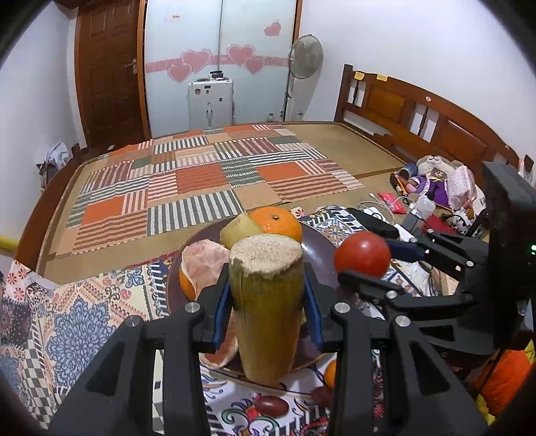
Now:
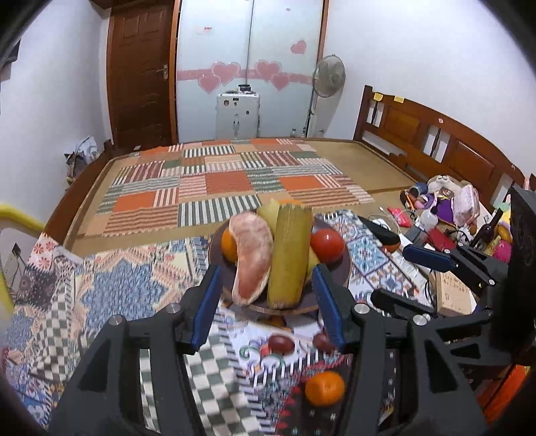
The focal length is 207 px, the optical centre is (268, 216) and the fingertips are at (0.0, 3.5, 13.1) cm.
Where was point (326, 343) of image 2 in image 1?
[328, 399]
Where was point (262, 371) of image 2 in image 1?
[252, 435]
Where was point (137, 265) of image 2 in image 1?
[93, 305]
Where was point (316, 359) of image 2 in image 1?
[317, 416]
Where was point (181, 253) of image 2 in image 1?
[137, 287]
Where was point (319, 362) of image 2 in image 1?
[320, 419]
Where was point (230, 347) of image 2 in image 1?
[210, 411]
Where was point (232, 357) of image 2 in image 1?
[214, 421]
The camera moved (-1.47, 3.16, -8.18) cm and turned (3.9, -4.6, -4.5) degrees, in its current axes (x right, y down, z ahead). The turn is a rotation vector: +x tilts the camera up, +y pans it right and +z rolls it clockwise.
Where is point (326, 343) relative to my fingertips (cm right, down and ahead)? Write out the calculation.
Same point in image 1: (328, 399)
Lens distortion: too large to triangulate
Estimated depth ~ 18.2 cm
Right of the camera ~ 6.1 cm
Down from the camera ~ 13.4 cm
Offset = (right, down, depth) - fingertips = (6.1, 13.4, 18.2) - (0.0, 3.5, 13.1) = (6.1, 9.9, 5.1) cm
Would the fingertips close on that exact spot? no
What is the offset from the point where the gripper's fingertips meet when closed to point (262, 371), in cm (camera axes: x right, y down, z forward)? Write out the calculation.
Same point in image 1: (252, 435)
Lens distortion: too large to triangulate
Estimated depth ~ 16.7 cm
Right of the camera ~ -0.6 cm
Down from the camera ~ 15.7 cm
Offset = (right, down, depth) - fingertips = (-0.6, 15.7, 16.7) - (0.0, 3.5, 13.1) = (-0.6, 12.2, 3.6) cm
Would the fingertips close on that exact spot? no
